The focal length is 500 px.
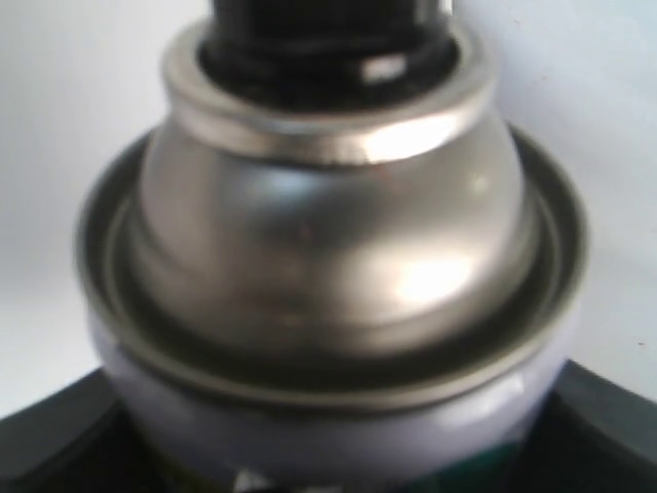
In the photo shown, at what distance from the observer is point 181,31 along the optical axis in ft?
0.79

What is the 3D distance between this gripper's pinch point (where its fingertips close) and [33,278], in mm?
125

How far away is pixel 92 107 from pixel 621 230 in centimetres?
53.6

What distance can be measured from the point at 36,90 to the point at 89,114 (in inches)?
0.81

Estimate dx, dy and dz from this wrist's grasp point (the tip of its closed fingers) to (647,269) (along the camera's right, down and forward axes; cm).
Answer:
(33.3, 1.2, 41.5)

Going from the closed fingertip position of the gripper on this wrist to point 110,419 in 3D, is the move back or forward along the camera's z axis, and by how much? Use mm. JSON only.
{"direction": "back", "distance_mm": 48}

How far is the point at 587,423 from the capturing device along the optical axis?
0.07 metres

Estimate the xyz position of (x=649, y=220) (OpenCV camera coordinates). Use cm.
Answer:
(33.6, -0.6, 53.3)

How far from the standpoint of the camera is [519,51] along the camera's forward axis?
1.943 ft

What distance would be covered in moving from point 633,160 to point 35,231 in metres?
0.56

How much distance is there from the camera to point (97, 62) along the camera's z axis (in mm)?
205

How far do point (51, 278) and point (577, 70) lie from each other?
0.57m

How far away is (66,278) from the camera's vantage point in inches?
7.56

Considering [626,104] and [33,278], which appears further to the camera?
[626,104]

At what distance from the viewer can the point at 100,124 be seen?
0.20 metres

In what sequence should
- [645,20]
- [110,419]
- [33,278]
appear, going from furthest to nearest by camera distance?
[645,20], [33,278], [110,419]

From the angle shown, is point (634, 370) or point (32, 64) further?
point (634, 370)

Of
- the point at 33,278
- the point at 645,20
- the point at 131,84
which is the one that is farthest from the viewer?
the point at 645,20

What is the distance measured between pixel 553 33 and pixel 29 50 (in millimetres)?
554

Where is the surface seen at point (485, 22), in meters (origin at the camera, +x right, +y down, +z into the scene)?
(0.189, -0.244, 0.609)

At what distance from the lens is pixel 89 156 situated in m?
0.20

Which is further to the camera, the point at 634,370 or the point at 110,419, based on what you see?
the point at 634,370

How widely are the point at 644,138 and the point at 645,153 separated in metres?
0.02

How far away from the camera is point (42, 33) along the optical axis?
0.19 metres

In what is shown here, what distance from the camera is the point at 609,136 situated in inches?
21.65

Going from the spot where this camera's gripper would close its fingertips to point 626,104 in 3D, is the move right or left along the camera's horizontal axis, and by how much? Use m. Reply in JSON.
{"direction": "right", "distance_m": 0.315}

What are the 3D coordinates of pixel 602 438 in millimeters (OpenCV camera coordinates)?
(36, 28, 66)
